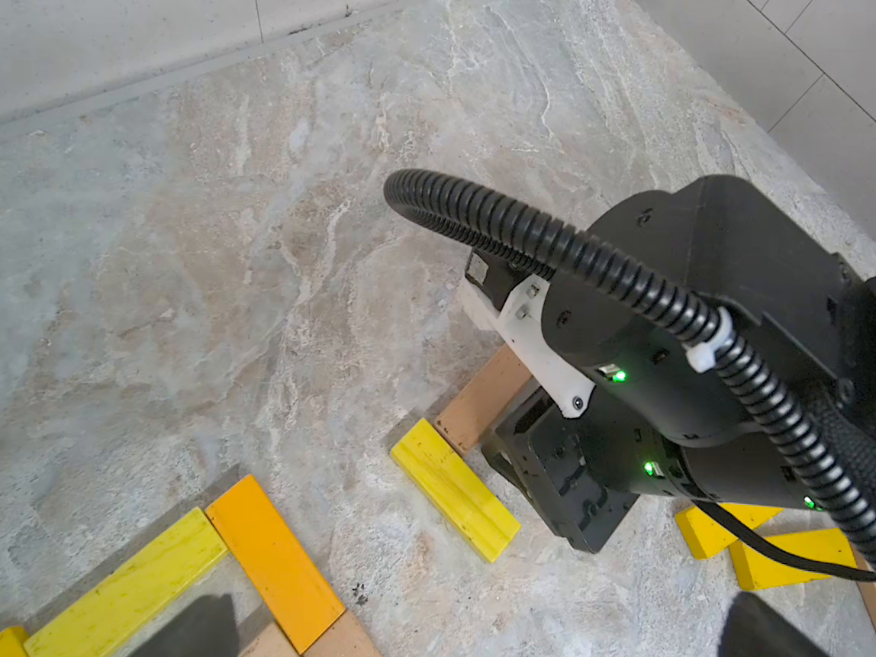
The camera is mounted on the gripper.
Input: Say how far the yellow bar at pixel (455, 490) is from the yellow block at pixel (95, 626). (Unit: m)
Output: My estimate is 0.190 m.
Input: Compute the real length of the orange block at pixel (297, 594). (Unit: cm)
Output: 8.7 cm.
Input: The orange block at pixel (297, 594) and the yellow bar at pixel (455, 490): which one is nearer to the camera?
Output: The orange block is closest.
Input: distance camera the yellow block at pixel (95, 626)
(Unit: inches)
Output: Roughly 9.8 in.
